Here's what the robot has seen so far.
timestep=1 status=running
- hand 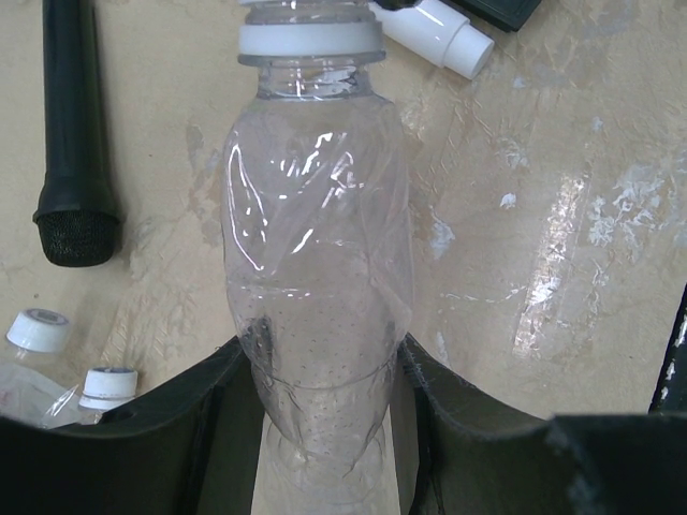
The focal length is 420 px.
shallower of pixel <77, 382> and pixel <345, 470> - Pixel <345, 470>
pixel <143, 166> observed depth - 30.8cm
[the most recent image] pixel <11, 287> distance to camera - 31.9cm
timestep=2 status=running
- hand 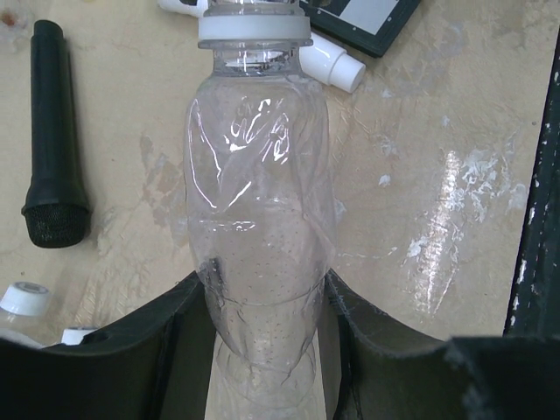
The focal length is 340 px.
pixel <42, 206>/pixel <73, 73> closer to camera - Pixel <42, 206>
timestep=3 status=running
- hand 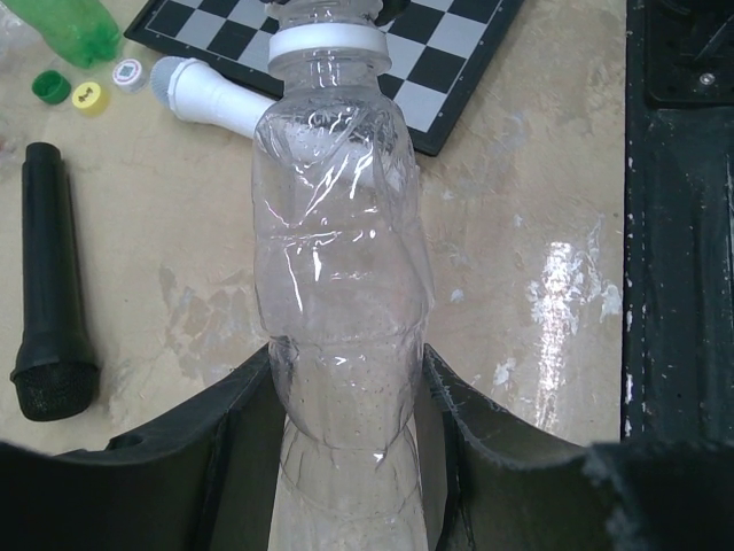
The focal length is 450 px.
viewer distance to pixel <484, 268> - 31.2cm
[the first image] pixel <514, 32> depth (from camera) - 26.8cm
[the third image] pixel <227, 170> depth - 36.8cm
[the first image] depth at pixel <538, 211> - 25.4cm
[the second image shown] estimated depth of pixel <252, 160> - 8.6cm
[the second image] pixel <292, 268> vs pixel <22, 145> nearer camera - Pixel <292, 268>
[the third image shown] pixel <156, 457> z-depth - 6.2cm
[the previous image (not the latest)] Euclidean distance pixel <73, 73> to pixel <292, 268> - 38.0cm
